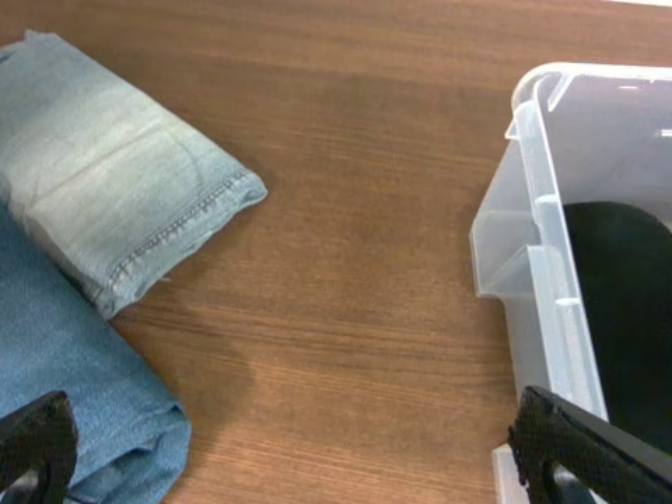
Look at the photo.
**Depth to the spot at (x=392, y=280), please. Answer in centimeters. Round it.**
34 cm

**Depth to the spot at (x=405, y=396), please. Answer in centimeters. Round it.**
31 cm

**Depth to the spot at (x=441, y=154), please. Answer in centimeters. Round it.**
40 cm

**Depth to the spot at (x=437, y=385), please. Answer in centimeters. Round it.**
31 cm

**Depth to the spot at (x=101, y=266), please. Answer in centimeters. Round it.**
29 cm

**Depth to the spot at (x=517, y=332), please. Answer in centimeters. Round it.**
32 cm

